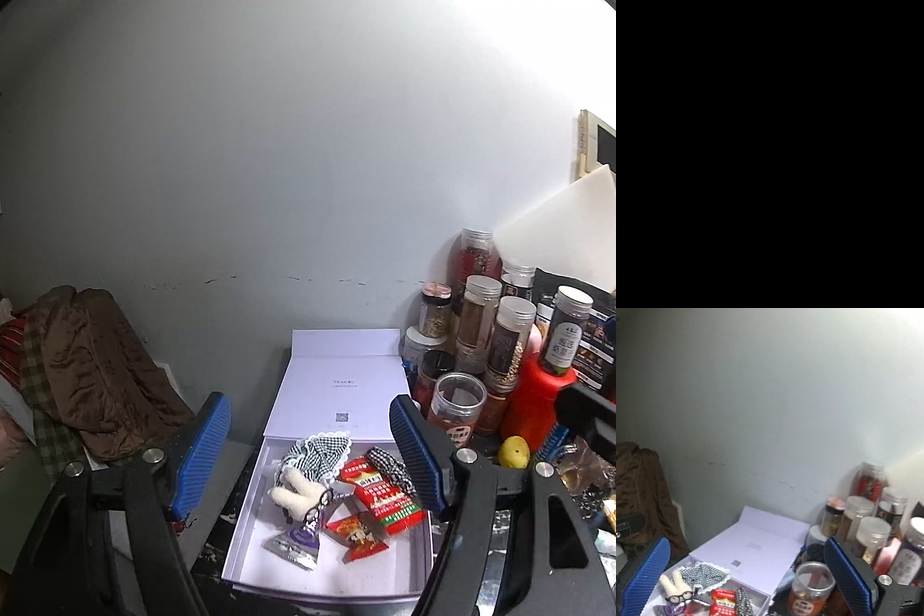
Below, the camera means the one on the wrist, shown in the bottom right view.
Query: The point at [786, 609]: less than 23 cm from camera? True or false?
Result: false
Query: Say whether the point at [709, 322] sits closer to the lens than the point at [681, 384] does. True or false?
Result: true
Query: Camera-to-point at [663, 363] range?
Result: 82.7 cm
